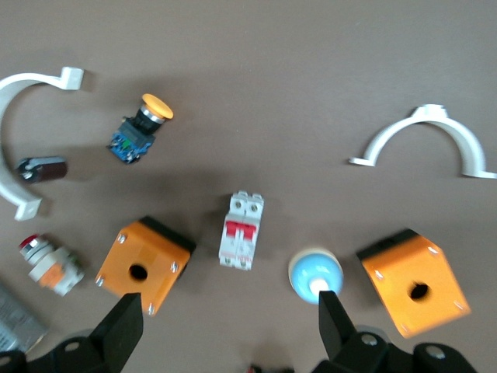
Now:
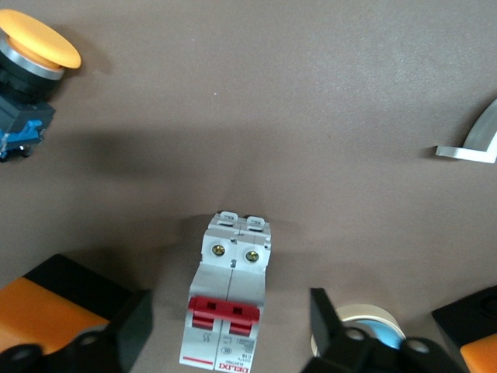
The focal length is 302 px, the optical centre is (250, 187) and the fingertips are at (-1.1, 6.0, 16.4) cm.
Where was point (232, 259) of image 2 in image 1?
[244, 210]
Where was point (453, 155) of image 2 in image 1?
[356, 162]
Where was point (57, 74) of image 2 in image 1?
[162, 121]
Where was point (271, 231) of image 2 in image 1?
[265, 203]
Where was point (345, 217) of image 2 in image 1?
[304, 196]
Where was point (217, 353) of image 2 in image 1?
[236, 251]
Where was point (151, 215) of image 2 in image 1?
[202, 194]
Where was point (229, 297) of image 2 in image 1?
[243, 222]
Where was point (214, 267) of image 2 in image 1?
[236, 213]
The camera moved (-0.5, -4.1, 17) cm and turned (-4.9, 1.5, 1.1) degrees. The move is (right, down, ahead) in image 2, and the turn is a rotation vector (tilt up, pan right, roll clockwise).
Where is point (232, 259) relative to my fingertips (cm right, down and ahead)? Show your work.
Same point in image 1: (244, 210)
Lens distortion: small
With the camera's turn undone = (244, 210) rotated by (4.9, -1.5, -1.1) degrees = (236, 184)
Shift in y = 184 − 259 = -75 px
Pixels from centre = 184 − 187 = -3 px
Depth = (focal length × move down − pixels from centre × move ahead) / shift = (302 × (-4.1) − (-3) × 17) / (-75) = (-1238.2 − (-51)) / (-75) = -1187.2 / (-75) = 15.8 cm
Right of the camera = (x − centre x) × depth / focal length = (232 − 250) × 15.8 / 302 = -0.9 cm
Down from the camera = (y − centre y) × depth / focal length = (259 − 187) × 15.8 / 302 = 3.8 cm
From the fingertips = (right, down, depth) − fingertips = (-0.9, 3.8, 15.8) − (-1.1, 6.0, 16.4) = (0.2, -2.2, -0.6) cm
Would closing now pinch that exact spot? no
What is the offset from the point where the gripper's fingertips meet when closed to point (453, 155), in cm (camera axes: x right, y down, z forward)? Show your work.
Same point in image 1: (356, 162)
Lens distortion: small
With the camera's turn undone = (356, 162) rotated by (4.9, -1.5, -1.1) degrees = (348, 134)
Shift in x = 348 − 453 = -105 px
Pixels from centre = 348 − 250 = 98 px
Depth = (focal length × move right − pixels from centre × move ahead) / shift = (302 × (-0.5) − 98 × 17) / (-105) = (-151 − 1666) / (-105) = -1817 / (-105) = 17.3 cm
Right of the camera ≈ 11.8 cm
Down from the camera ≈ -1.9 cm
From the fingertips = (right, down, depth) − fingertips = (11.8, -1.9, 17.3) − (-1.1, 6.0, 16.4) = (12.9, -7.9, 0.9) cm
Would closing now pinch that exact spot? no
